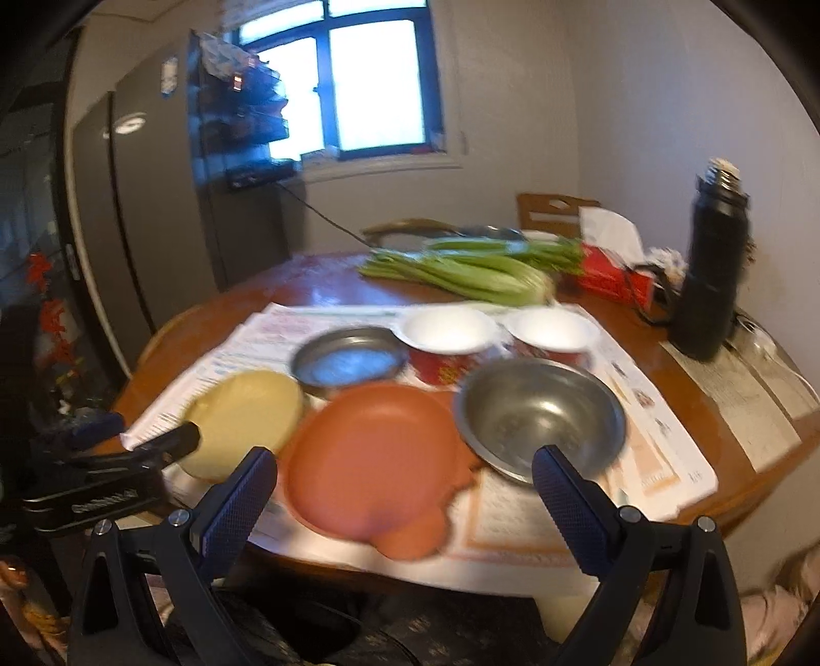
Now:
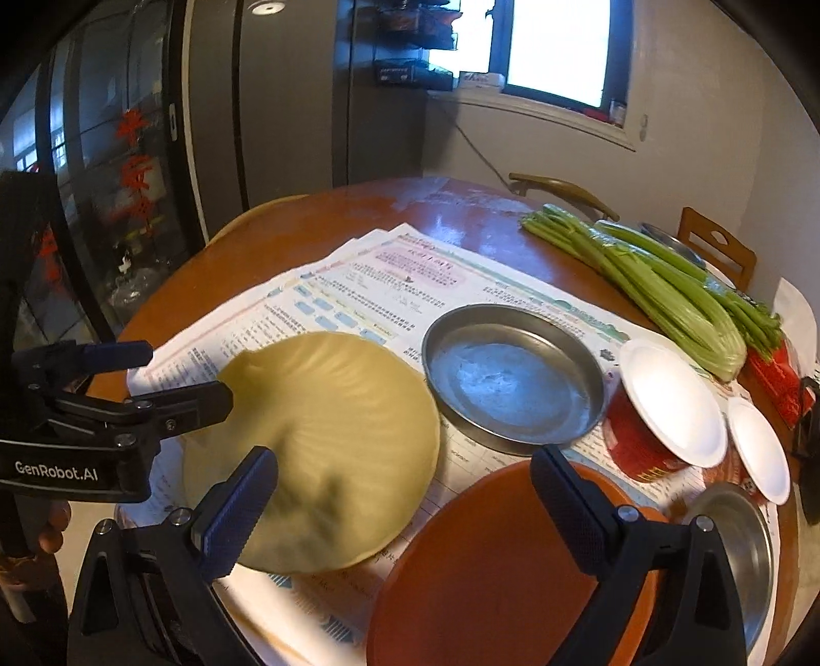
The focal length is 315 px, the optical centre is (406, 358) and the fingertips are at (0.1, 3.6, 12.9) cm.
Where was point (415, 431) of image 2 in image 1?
[289, 400]
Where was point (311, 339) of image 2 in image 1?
[229, 380]
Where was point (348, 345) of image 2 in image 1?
[249, 376]
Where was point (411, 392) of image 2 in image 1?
[284, 384]
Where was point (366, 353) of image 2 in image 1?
[262, 377]
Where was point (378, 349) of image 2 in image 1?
[264, 371]
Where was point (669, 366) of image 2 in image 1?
[447, 315]
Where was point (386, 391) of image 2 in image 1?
[274, 390]
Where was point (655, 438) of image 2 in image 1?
[431, 354]
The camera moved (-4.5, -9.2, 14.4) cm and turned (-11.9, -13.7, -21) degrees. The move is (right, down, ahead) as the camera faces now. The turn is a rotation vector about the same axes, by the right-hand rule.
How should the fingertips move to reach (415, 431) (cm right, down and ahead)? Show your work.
In image 1: (289, 400)
Lens distortion: small
Corrected for the turn = (289, 400) rotated by (11.9, 13.7, 21) degrees = (372, 306)
Disparity in y = 306 - 431 = -125 px
Pixels from centre = 306 - 358 = -52 px
Depth = (focal length · move down - pixels from centre · move ahead) / disparity = (315 · (-9.2) - (-52) · 14.4) / (-125) = (-2898 - (-748.8)) / (-125) = -2149.2 / (-125) = 17.2 cm
Right of the camera = (x - centre x) · depth / focal length = (415 - 406) · 17.2 / 315 = 0.5 cm
Down from the camera = (y - centre y) · depth / focal length = (431 - 358) · 17.2 / 315 = 4.0 cm
Offset = (right, down, depth) - fingertips = (0.5, 4.0, 17.2) - (0.1, 3.6, 12.9) = (0.4, 0.4, 4.3) cm
Is that point where the fingertips would close? no
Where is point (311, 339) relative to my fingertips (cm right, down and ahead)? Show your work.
In image 1: (229, 380)
Lens distortion: too large to triangulate
Estimated depth ≈ 20.8 cm
Right of the camera ≈ -6.5 cm
Down from the camera ≈ -1.2 cm
Offset = (right, down, depth) - fingertips = (-6.5, -1.2, 20.8) - (0.1, 3.6, 12.9) = (-6.6, -4.8, 7.9) cm
Is that point where the fingertips would close? no
